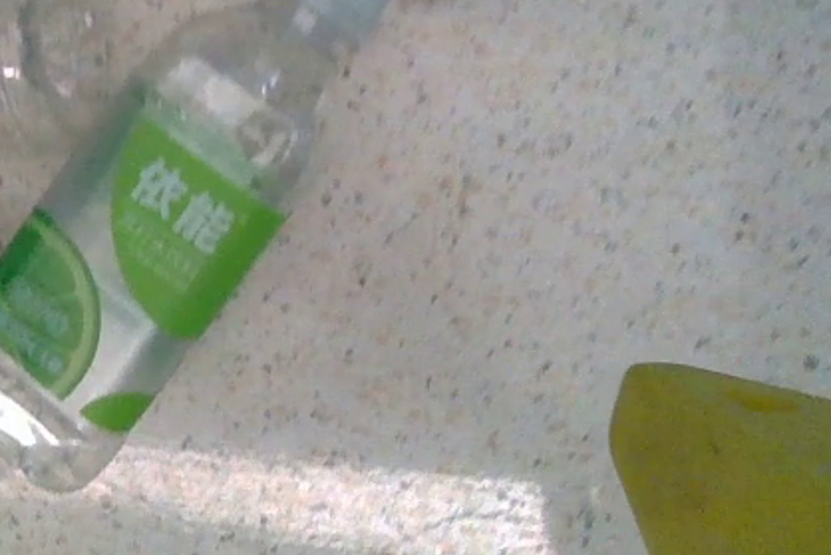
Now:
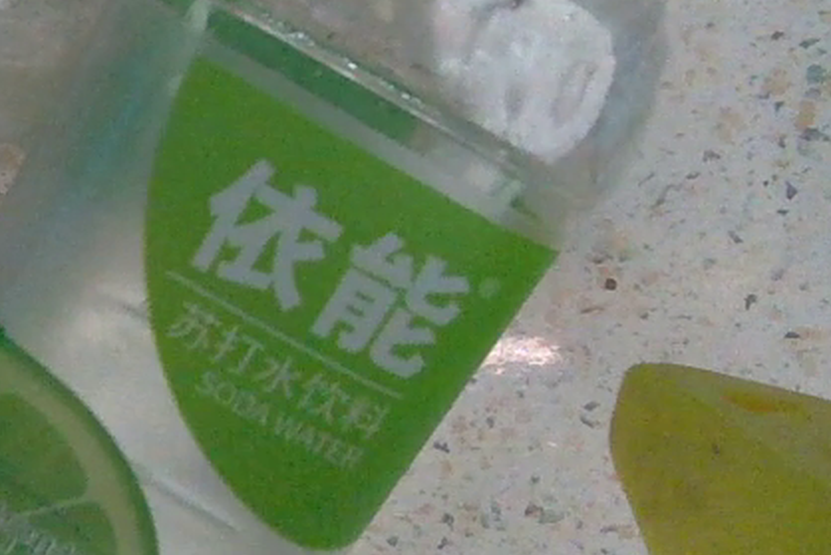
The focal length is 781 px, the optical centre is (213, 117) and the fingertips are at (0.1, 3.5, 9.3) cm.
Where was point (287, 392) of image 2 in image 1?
[160, 254]
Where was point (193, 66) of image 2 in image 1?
[141, 122]
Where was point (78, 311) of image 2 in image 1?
[83, 214]
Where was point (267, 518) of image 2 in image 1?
[147, 311]
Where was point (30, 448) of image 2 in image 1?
[54, 271]
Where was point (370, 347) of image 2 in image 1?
[194, 238]
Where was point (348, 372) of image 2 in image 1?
[185, 248]
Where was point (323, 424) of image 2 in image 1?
[173, 270]
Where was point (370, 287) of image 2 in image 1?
[197, 212]
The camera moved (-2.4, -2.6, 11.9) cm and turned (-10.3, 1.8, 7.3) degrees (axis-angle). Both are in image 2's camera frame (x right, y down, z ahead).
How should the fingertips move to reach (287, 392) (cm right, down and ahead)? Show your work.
In image 1: (160, 254)
Lens distortion: small
With the camera's turn undone = (160, 254) rotated by (10.3, -1.8, -7.3) degrees = (145, 120)
Shift in y = 120 − 392 = -272 px
Pixels from centre = 120 − 117 = 3 px
Depth = (focal length × move down − pixels from centre × move ahead) ÷ shift = (781 × (-2.6) − 3 × 11.9) ÷ (-272) = (-2030.6 − 35.7) ÷ (-272) = -2066.3 ÷ (-272) = 7.6 cm
Right of the camera = (x − centre x) × depth ÷ focal length = (287 − 213) × 7.6 ÷ 781 = 0.7 cm
Down from the camera = (y − centre y) × depth ÷ focal length = (392 − 117) × 7.6 ÷ 781 = 2.7 cm
From the fingertips = (right, down, depth) − fingertips = (0.7, 2.7, 7.6) − (0.1, 3.5, 9.3) = (0.6, -0.8, -1.7) cm
Between the fingers? maybe
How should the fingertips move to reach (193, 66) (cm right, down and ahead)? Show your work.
In image 1: (141, 122)
Lens distortion: small
With the camera's turn undone = (141, 122) rotated by (10.3, -1.8, -7.3) degrees = (107, -9)
Shift in x = 107 − 193 = -86 px
Pixels from centre = 107 − 213 = -106 px
Depth = (focal length × move right − pixels from centre × move ahead) ÷ shift = (781 × (-2.4) − (-106) × 11.9) ÷ (-86) = (-1874.4 − (-1261.4)) ÷ (-86) = -613 ÷ (-86) = 7.1 cm
Right of the camera = (x − centre x) × depth ÷ focal length = (193 − 213) × 7.1 ÷ 781 = -0.2 cm
Down from the camera = (y − centre y) × depth ÷ focal length = (66 − 117) × 7.1 ÷ 781 = -0.5 cm
From the fingertips = (right, down, depth) − fingertips = (-0.2, -0.5, 7.1) − (0.1, 3.5, 9.3) = (-0.3, -4.0, -2.2) cm
Between the fingers? no
